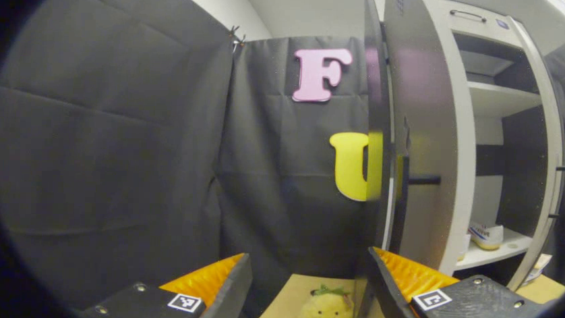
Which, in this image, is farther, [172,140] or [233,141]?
[233,141]

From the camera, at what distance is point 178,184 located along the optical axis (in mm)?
763

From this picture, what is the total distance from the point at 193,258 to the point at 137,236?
1.008 ft

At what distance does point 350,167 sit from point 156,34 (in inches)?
39.27

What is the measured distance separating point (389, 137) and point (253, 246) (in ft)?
2.703

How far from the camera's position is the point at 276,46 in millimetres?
1028

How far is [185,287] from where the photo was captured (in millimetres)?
88

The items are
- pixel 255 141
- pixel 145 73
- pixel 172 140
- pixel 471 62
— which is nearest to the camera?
pixel 471 62

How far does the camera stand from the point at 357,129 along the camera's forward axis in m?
0.887

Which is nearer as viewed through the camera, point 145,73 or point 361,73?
point 145,73

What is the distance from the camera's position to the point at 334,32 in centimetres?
217.8

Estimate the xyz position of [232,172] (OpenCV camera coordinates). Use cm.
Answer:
(-22.8, 7.1, 95.6)

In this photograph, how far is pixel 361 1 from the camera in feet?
4.950

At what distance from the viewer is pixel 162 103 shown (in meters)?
0.682

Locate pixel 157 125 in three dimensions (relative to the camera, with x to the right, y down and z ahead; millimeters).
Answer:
(-449, -125, 669)

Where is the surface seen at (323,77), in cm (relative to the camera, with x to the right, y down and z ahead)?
(19.0, -43.7, 94.6)

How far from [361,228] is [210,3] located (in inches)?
75.56

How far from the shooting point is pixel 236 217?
36.86 inches

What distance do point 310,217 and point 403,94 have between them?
0.733 meters

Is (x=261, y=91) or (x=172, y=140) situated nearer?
(x=172, y=140)

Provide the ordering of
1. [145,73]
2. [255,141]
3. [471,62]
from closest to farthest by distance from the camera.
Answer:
[471,62], [145,73], [255,141]

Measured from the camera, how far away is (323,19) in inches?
76.88

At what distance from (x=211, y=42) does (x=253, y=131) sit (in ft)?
1.869
